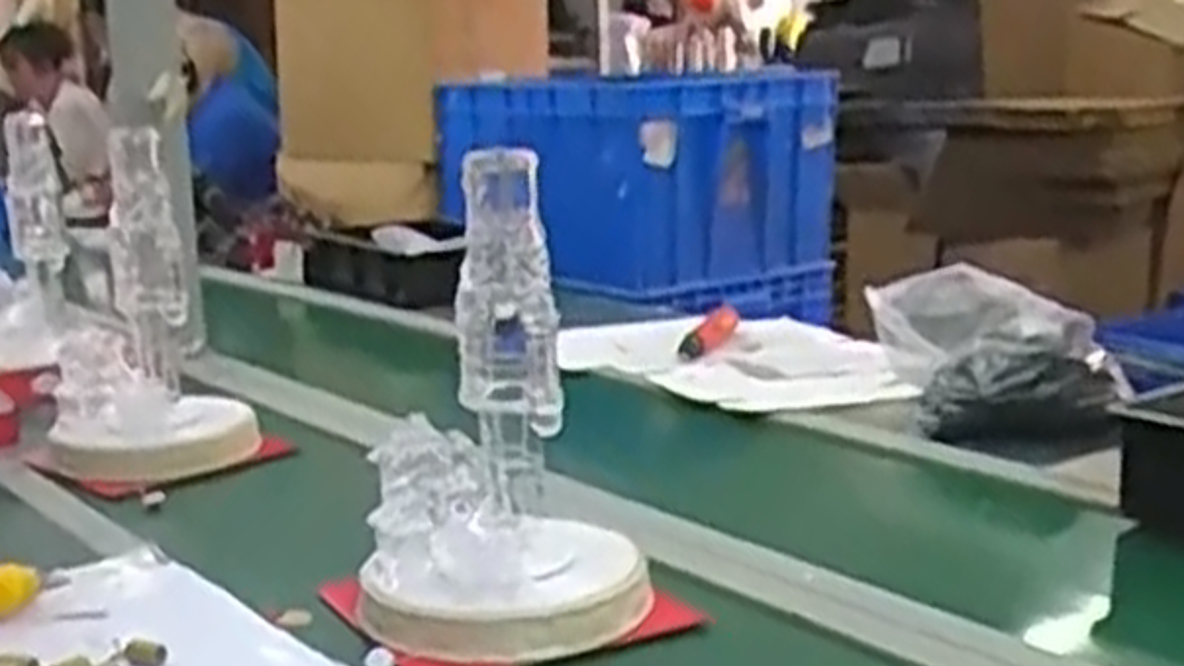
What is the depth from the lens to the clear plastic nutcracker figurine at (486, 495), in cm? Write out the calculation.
Edge pixels: (469, 153), (607, 646)
Physical size across the line of sight ~ 35.7 cm
Size in the image = sqrt((607 - 469)**2 + (646 - 153)**2) = 512 px
Focal length ~ 1510 px
Distance from the camera = focal length * physical size / size in the image = 1510 * 35.7 / 512 = 105.3 cm
